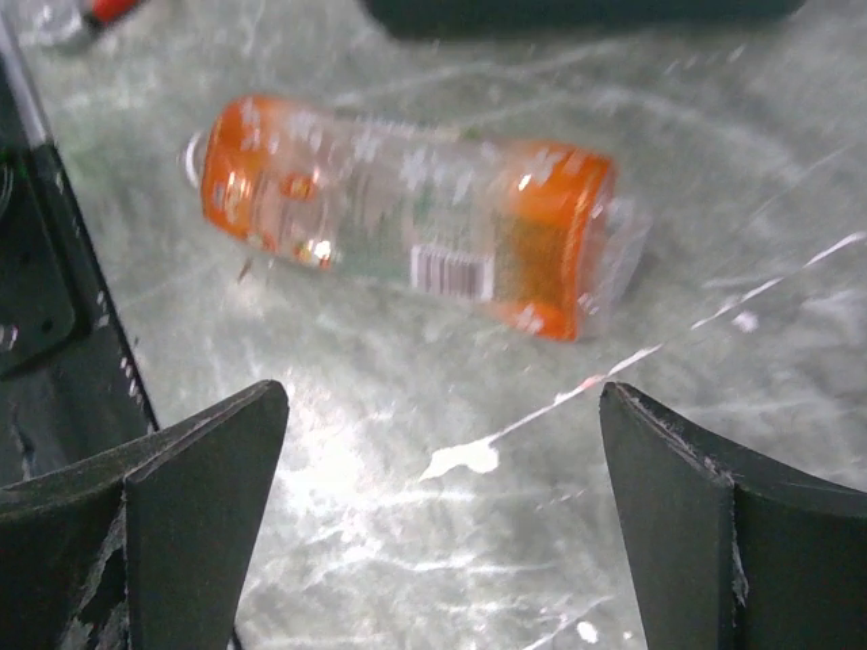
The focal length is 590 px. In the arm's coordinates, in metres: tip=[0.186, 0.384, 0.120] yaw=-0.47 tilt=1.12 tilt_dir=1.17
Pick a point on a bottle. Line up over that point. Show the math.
Bottle: pixel (485, 222)
Spot straight below the gripper: (493, 427)
Gap right in the picture ≈ 0.004 m
Gap up in the picture ≈ 0.071 m
Picture right, in the arm's axes = (cos(yaw), sin(yaw)) = (cos(-0.47), sin(-0.47)) = (0.892, -0.453)
Picture up, in the arm's axes = (-sin(yaw), cos(yaw)) = (0.453, 0.892)
Move = gap right × picture right + gap up × picture up = 0.004 × (0.892, -0.453) + 0.071 × (0.453, 0.892) = (0.036, 0.062) m
New position = tip + move = (0.186, 0.384) + (0.036, 0.062) = (0.222, 0.446) m
Distance to move = √(0.036² + 0.062²) = 0.072 m
Lined up before moving (within 0.02 m)? 0.072 ≥ 0.02, so no
